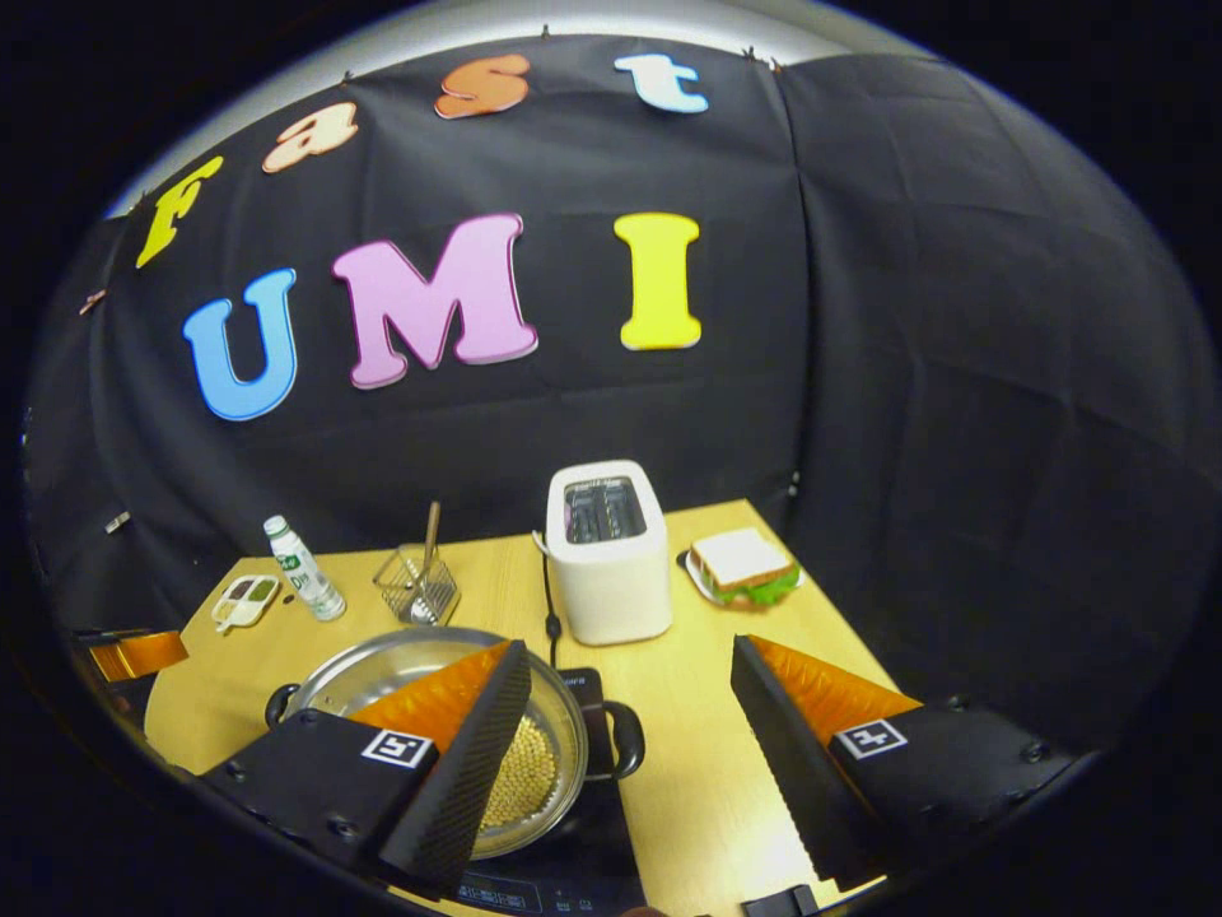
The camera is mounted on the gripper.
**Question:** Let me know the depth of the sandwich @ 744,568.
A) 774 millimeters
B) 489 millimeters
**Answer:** B

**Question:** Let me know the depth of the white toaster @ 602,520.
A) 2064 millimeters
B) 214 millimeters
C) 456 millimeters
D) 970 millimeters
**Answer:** C

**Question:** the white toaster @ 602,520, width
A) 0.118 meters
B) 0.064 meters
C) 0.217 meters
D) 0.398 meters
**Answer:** A

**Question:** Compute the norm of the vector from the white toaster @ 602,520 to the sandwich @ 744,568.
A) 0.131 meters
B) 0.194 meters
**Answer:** B

